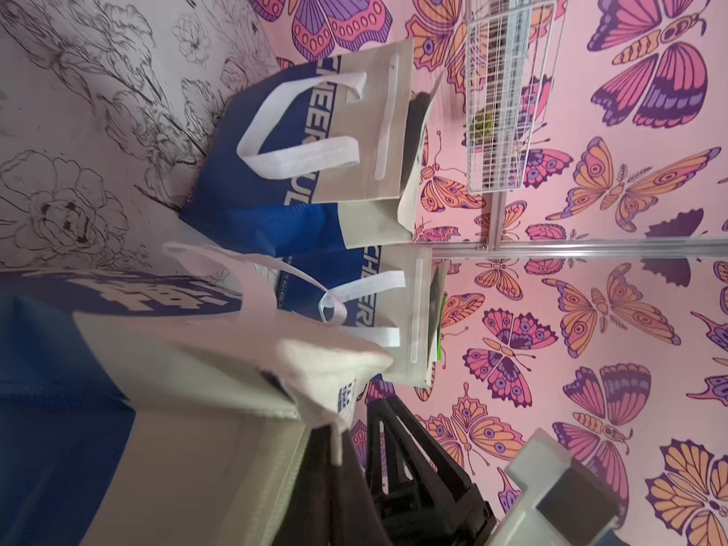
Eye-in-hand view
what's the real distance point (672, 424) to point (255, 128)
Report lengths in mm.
Around 925 mm, point to point.
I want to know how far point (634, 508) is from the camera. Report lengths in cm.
65 cm or so.
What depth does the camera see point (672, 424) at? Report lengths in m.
Maybe 0.69 m.
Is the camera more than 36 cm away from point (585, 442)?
yes
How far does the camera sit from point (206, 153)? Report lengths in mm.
Depth: 394 mm.
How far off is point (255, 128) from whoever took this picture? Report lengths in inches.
Roughly 13 in from the viewpoint.
